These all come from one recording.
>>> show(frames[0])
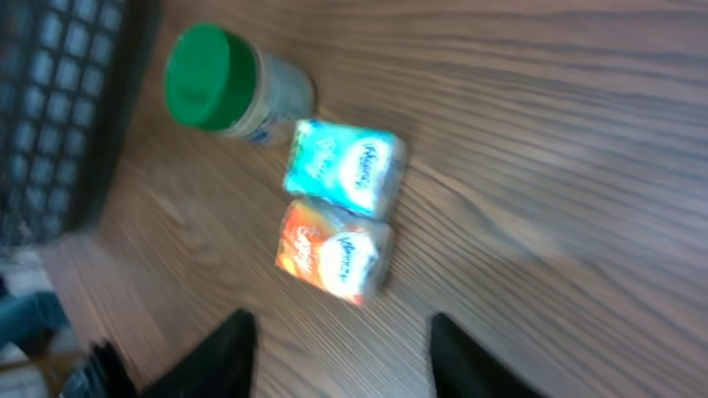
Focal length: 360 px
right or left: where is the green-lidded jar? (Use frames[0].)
left

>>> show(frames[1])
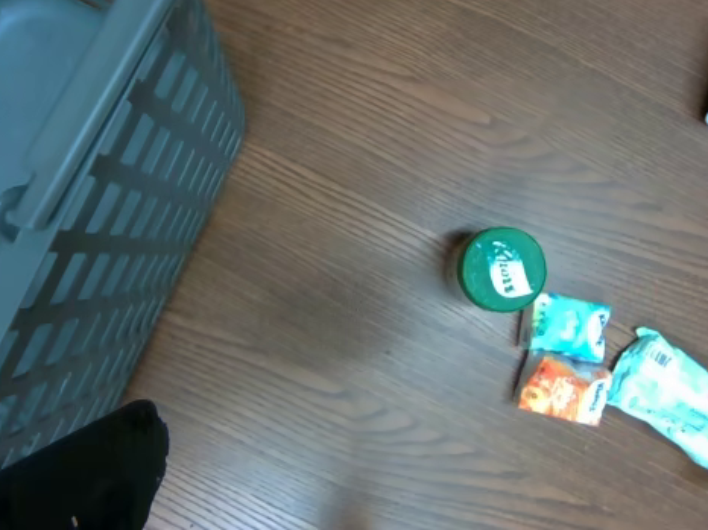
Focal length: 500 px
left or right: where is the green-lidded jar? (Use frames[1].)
right

